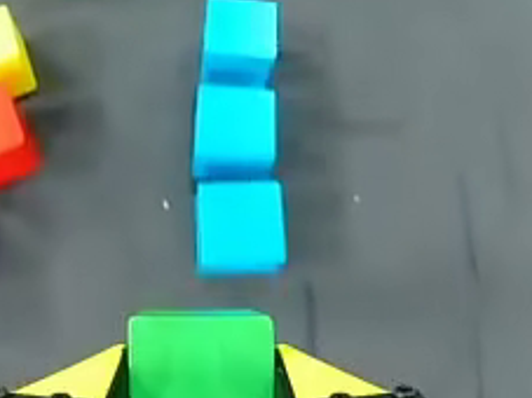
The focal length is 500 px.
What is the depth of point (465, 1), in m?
0.258
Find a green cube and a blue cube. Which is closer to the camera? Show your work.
Green cube: at (200, 371), depth ≈ 9.6 cm
Blue cube: at (237, 24), depth ≈ 20.1 cm
Compare the depths: 9.6 < 20.1
Closer to the camera: green cube
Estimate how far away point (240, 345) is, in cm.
9.7
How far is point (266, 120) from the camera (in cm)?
18.9
